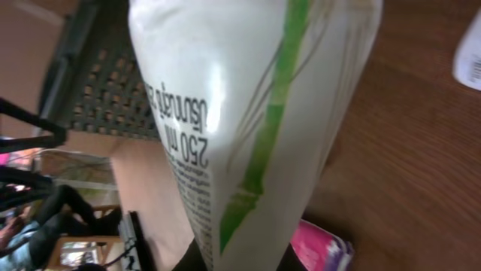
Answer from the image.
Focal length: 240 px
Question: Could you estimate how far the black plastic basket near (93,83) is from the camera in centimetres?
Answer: About 40.6 cm.

